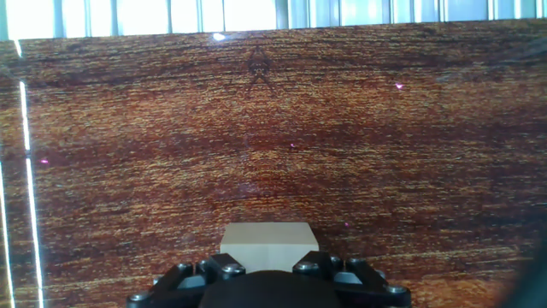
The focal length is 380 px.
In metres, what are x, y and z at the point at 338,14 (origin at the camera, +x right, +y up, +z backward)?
(0.047, 0.101, -0.290)

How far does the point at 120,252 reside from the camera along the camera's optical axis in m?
0.282

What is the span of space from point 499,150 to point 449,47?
3.44 inches

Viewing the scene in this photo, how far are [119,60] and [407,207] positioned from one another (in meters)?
0.239

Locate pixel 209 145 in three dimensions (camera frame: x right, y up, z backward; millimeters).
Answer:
(-49, 3, -284)

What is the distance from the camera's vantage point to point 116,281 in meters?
0.283

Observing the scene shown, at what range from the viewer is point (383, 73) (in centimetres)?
29.1

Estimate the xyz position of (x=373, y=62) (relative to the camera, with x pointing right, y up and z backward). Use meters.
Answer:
(0.073, 0.066, -0.291)

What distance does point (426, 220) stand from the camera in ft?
0.968

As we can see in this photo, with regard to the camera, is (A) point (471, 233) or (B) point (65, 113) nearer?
(B) point (65, 113)

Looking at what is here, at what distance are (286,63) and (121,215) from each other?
164 mm

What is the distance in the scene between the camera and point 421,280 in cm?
29.6

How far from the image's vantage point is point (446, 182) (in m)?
0.295

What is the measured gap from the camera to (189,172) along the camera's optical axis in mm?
283

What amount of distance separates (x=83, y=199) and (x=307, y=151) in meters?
0.166

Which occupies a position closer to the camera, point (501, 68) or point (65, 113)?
point (65, 113)

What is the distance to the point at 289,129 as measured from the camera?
0.287 m

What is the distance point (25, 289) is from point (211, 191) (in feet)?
0.493

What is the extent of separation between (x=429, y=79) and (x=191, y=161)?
0.618ft

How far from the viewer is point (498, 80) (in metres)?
0.297
